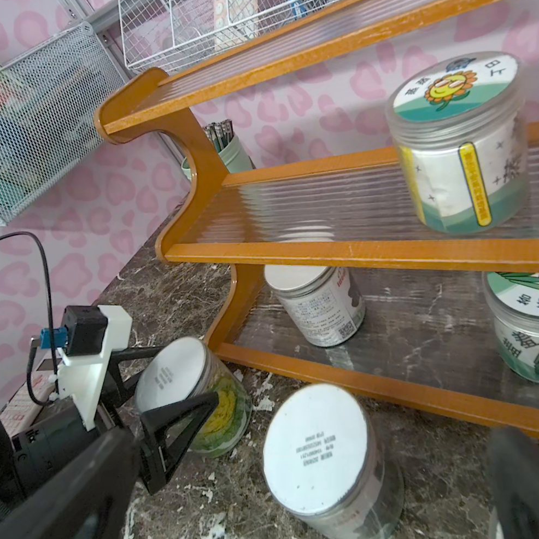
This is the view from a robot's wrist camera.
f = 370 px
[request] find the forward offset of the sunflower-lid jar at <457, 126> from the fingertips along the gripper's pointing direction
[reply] 16.0 cm.
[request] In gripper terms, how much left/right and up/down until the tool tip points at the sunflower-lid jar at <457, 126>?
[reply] Right: 8.7 cm, up: 4.9 cm.
